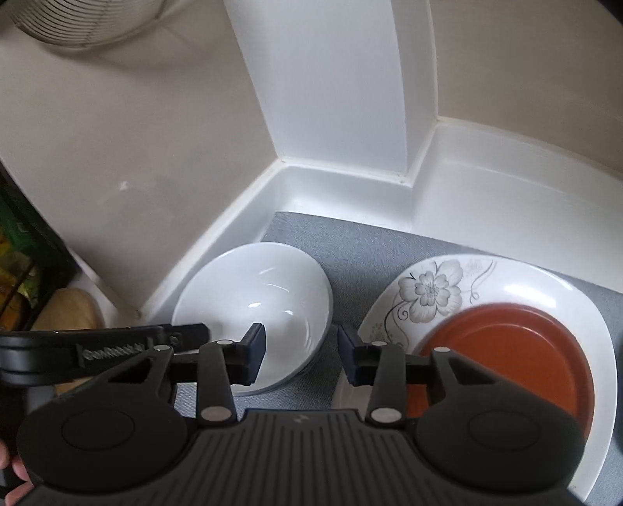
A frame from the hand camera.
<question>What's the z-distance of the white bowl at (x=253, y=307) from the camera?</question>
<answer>Approx. 21.6 cm</answer>
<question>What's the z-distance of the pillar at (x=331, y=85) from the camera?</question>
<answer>Approx. 20.9 cm</answer>
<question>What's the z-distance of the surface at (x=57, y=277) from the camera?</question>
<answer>Approx. 33.6 cm</answer>
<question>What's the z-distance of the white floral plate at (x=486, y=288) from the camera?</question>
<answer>Approx. 18.6 cm</answer>
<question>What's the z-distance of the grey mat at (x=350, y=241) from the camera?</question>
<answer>Approx. 26.2 cm</answer>
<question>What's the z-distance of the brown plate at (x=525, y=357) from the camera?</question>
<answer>Approx. 15.3 cm</answer>
